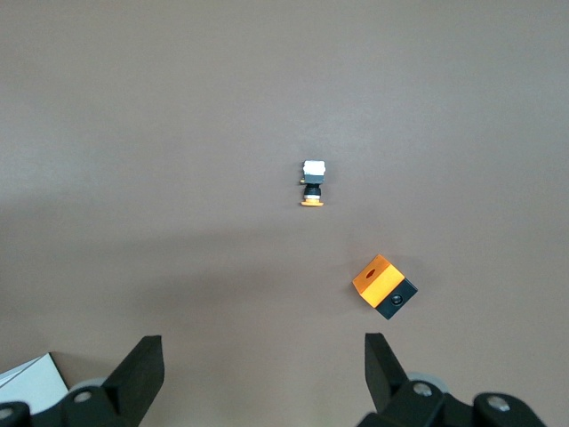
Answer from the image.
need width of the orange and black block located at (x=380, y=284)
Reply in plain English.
The estimated width of the orange and black block located at (x=380, y=284) is 3.5 inches.
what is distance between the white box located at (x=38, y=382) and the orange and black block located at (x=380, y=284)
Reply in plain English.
Going straight from the white box located at (x=38, y=382) to the orange and black block located at (x=380, y=284) covers 24.3 inches.
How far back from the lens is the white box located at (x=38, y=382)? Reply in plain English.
Measured from the camera, the white box located at (x=38, y=382) is 23.6 inches away.
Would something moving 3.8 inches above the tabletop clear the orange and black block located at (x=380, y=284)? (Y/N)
Y
